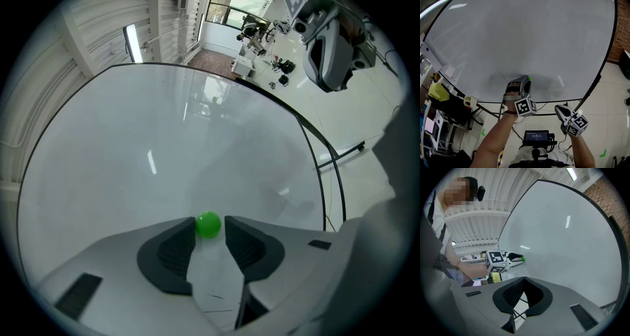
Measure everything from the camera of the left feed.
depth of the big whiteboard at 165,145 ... 0.15 m
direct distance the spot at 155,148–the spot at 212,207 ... 0.13 m
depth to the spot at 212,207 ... 0.13 m
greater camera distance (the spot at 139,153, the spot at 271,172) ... The spot at 271,172
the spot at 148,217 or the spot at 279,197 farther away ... The spot at 279,197
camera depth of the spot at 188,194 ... 0.13 m
